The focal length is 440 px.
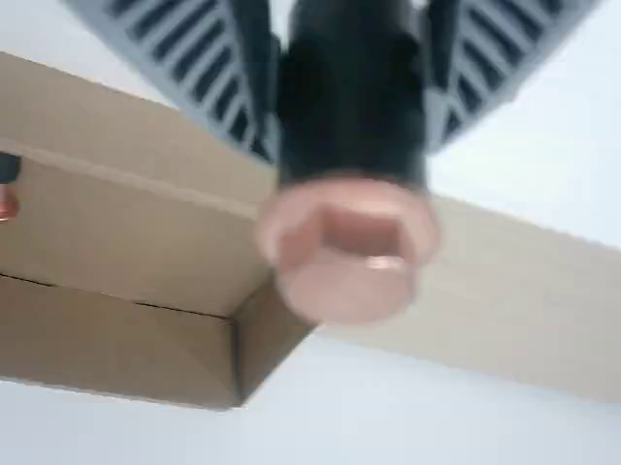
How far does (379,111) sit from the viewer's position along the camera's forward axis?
11.0 cm

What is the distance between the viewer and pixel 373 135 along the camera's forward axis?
108 millimetres

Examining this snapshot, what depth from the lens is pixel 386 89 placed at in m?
0.113

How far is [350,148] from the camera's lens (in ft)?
0.346

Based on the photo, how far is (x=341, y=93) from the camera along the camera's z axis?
0.111 m

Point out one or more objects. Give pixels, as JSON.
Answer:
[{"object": "cardboard box", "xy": [137, 292]}]

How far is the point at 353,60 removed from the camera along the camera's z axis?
0.115 m

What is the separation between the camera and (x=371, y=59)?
115 mm

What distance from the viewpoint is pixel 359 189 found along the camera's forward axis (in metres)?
0.102
